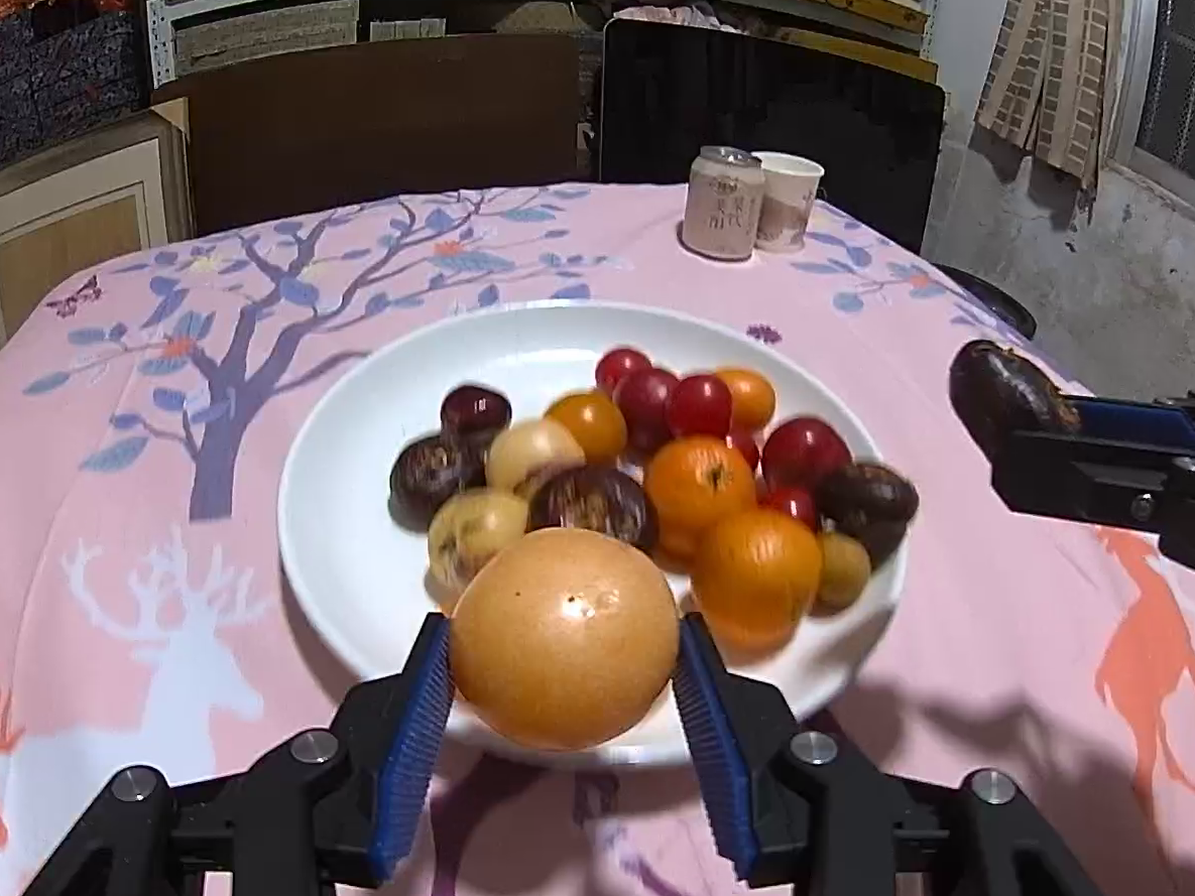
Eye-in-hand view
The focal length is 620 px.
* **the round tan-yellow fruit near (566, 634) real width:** 4.1 cm
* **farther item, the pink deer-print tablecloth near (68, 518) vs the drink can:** the drink can
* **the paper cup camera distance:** 48.4 cm
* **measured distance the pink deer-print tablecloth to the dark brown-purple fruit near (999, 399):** 36.8 cm
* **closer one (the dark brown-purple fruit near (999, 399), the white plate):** the dark brown-purple fruit
